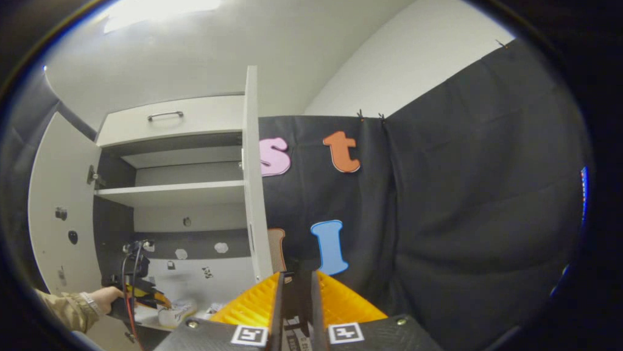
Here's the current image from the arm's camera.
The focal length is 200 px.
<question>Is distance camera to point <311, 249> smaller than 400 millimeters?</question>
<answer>Nope.</answer>
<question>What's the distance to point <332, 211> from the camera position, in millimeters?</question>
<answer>961 millimeters.</answer>
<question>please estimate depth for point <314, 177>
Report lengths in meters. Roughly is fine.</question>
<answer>1.02 meters.</answer>
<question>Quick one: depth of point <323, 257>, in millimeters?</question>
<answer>851 millimeters.</answer>
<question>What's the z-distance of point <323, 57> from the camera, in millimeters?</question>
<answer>1833 millimeters.</answer>
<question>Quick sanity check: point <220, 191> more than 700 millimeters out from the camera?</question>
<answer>Nope.</answer>
